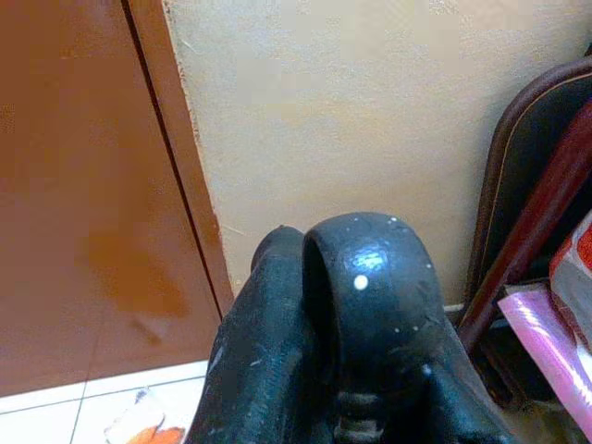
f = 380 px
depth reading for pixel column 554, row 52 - 50cm
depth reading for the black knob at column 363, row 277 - 6cm
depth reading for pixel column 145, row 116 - 48cm
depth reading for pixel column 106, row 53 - 42cm
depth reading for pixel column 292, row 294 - 7cm
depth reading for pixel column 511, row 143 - 52cm
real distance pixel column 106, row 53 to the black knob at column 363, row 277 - 47cm
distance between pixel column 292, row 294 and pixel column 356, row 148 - 50cm
